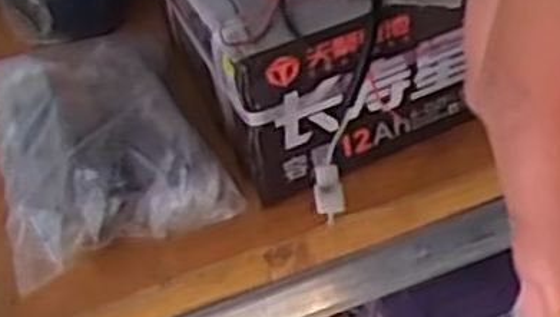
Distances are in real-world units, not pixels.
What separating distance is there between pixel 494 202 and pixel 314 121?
140mm

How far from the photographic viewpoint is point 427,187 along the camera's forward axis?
64.4 centimetres

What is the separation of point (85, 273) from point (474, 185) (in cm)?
26.4

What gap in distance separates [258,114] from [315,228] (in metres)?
0.086

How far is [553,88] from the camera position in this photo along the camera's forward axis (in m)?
0.164

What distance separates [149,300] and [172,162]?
8.8cm

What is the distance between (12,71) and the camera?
691 millimetres

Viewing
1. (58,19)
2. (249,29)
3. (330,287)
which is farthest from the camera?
(58,19)

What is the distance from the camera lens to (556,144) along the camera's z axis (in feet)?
0.544

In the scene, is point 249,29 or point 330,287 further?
point 330,287

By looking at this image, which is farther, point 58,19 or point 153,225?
point 58,19

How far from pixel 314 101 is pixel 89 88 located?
16.0 cm

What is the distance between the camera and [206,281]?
0.616 metres

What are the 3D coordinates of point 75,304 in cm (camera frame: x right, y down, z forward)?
(-12.7, 9.1, 60.7)

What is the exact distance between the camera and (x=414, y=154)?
2.152 ft

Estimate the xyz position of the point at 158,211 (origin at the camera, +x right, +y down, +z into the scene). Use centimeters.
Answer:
(-7.8, 3.4, 61.7)

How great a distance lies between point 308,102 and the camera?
60.4cm

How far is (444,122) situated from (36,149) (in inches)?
10.82

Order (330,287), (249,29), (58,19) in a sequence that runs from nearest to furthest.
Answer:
(249,29) < (330,287) < (58,19)

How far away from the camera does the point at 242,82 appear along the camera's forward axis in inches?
22.63

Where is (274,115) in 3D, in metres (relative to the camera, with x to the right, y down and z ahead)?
(-0.004, -0.027, 0.601)

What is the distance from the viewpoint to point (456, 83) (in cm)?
64.5
